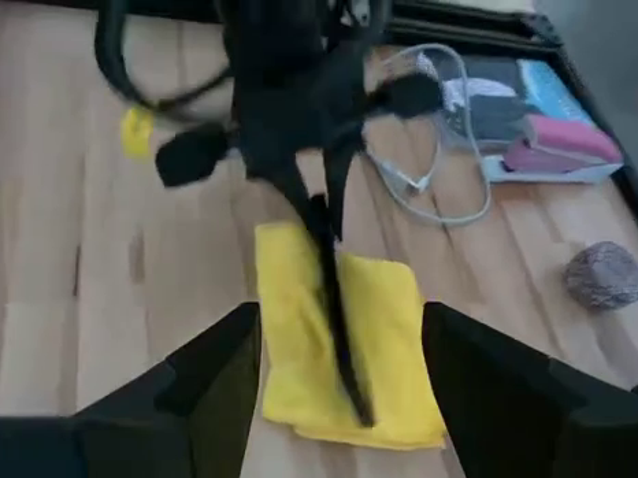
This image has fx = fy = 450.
Q: What move in the plane at right angles to the fingers makes the tool tip face the microfiber cloth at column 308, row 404 head-on?
A. 9 mm to the left / 153 mm up
B. 9 mm to the left / 153 mm down
A: B
Q: How far is the microfiber cloth in front of your fingers, counting only the direction they point?
A. 154 mm
B. 597 mm
C. 1176 mm
D. 303 mm
A: A
